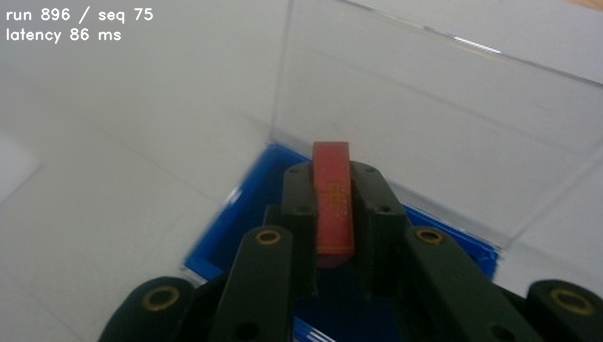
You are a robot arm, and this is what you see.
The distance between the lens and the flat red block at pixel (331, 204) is 3.6 inches.
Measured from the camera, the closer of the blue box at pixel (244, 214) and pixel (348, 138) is the blue box at pixel (244, 214).
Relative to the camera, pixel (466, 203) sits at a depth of 7.1 inches.
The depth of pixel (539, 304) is 2.2 inches.
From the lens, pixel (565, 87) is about 8.7 inches away.
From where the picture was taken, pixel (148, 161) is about 7.8 inches away.
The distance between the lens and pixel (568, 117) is 8.2 inches.
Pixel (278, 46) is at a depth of 9.7 inches.
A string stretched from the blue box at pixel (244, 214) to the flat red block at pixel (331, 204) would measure 3.3 inches.
